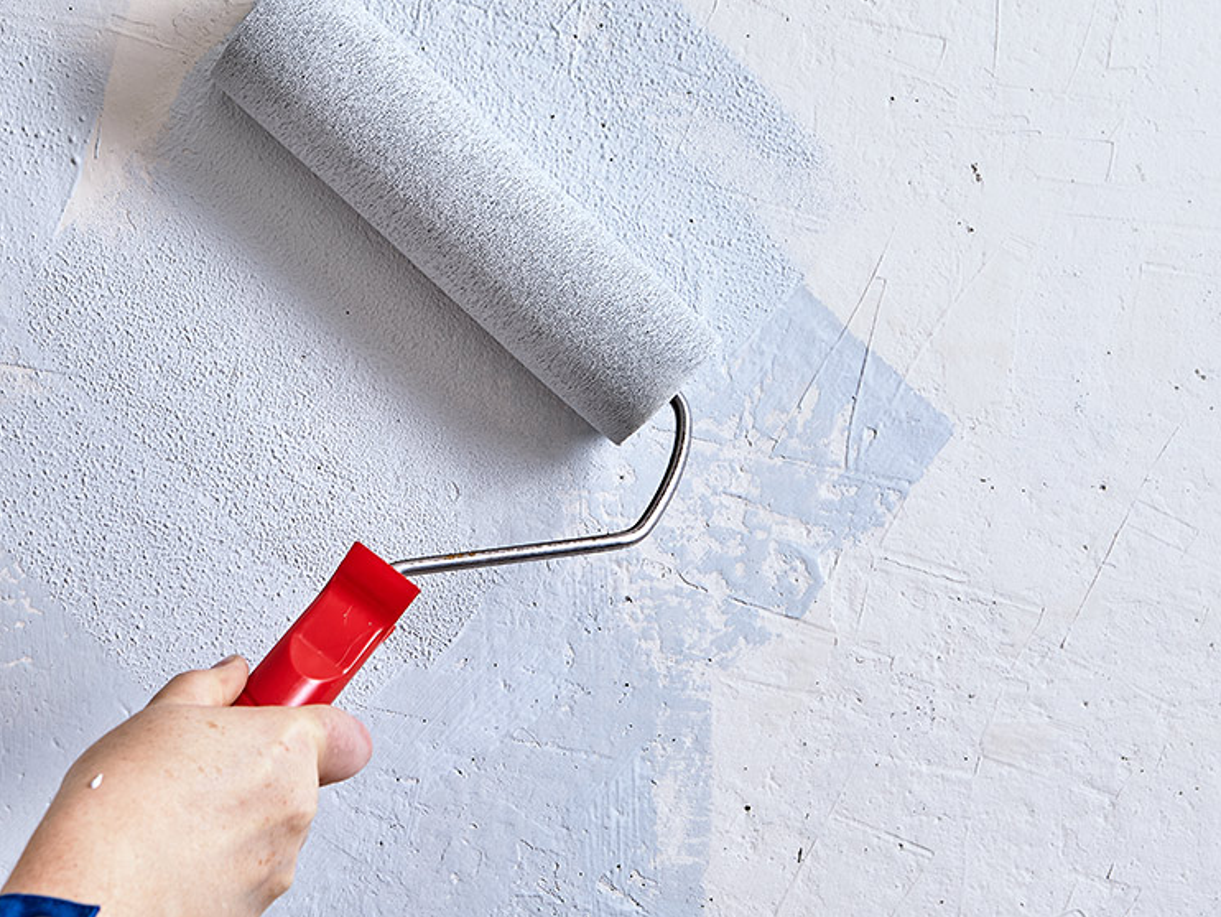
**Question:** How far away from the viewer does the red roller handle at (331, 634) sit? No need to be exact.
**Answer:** 48 centimeters

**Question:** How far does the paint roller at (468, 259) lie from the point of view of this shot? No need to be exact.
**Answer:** 52 centimeters

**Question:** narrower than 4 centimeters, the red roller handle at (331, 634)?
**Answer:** yes

